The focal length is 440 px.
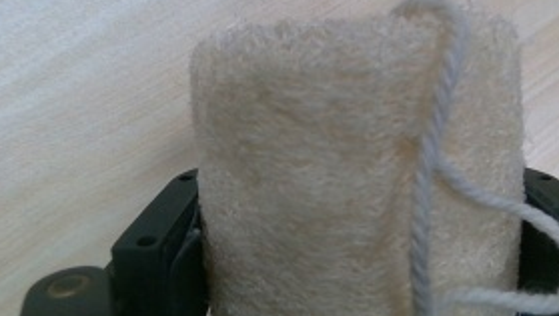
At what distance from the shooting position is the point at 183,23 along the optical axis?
0.158 m

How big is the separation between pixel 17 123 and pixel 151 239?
0.360 ft

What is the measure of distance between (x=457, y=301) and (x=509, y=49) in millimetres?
37

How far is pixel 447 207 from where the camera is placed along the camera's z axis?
0.058m

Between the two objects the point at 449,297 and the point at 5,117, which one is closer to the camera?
the point at 449,297

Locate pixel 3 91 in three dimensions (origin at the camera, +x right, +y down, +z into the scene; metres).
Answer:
(-0.089, -0.022, 0.150)

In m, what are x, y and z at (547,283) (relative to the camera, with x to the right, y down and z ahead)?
(0.045, 0.021, 0.068)

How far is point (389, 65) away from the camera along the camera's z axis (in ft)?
0.171

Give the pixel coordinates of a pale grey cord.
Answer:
[439,187]

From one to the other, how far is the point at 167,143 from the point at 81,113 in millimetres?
30

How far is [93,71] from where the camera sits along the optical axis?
0.155m

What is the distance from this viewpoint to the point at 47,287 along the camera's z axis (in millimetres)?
66

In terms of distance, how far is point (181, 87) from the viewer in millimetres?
163

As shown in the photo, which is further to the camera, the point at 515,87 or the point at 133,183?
the point at 133,183

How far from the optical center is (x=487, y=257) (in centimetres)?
6.2

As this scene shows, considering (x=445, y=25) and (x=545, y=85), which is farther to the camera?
(x=545, y=85)

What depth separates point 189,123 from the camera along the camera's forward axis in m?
0.166

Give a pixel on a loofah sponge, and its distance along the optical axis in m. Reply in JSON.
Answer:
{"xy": [345, 227], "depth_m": 0.057}

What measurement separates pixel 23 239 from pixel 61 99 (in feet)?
0.170
